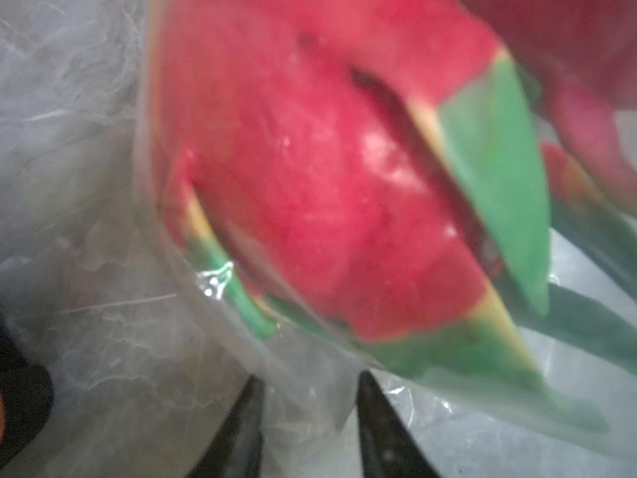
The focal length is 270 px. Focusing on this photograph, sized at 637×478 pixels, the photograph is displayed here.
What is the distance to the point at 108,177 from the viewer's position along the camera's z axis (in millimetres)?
132

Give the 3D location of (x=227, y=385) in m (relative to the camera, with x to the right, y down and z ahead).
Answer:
(-0.041, 0.062, 0.119)

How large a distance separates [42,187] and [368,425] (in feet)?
0.583

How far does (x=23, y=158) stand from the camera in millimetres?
131

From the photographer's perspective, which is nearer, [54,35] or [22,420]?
[22,420]

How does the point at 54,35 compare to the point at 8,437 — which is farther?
the point at 54,35

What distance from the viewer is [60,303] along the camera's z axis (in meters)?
0.121

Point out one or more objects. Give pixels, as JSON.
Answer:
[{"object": "dragon fruit", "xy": [322, 186]}]

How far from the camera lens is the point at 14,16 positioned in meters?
0.144

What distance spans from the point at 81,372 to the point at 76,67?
0.148 metres

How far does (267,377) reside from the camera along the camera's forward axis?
0.394 feet

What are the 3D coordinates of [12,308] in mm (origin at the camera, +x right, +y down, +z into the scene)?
(-143, 30, 120)

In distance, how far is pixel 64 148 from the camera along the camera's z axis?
13.3 centimetres

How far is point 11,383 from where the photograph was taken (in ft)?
0.315

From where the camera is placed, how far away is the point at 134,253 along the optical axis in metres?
0.126

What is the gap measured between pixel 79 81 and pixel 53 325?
119 mm

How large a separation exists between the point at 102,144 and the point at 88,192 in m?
0.025

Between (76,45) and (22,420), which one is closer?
(22,420)
